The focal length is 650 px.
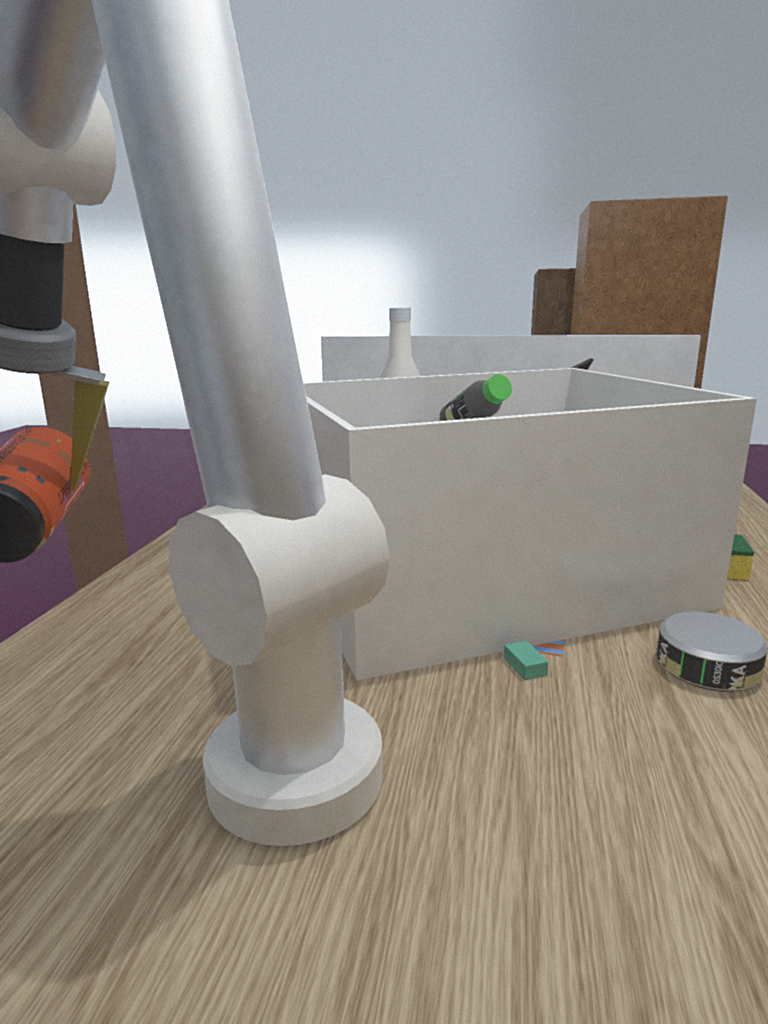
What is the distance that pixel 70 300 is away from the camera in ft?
6.88

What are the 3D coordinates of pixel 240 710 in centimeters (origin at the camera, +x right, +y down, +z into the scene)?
(-9.0, 12.5, 40.8)

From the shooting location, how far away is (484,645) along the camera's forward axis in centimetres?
59.8

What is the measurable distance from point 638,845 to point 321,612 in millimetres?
239

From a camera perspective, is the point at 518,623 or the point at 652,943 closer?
the point at 652,943

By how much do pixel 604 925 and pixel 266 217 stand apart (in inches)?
16.53

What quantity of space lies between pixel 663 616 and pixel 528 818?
32.4 cm

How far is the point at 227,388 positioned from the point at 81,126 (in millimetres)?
297

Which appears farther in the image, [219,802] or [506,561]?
[506,561]

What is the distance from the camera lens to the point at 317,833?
393 millimetres

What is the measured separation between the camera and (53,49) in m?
0.41

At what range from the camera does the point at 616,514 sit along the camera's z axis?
23.71 inches

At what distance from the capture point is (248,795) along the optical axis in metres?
0.39

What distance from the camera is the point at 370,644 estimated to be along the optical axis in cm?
55.9

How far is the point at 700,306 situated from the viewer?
2.21 metres

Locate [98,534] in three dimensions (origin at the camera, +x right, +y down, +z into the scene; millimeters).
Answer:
(-1035, 82, 2357)

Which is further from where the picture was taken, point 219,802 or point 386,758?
point 386,758
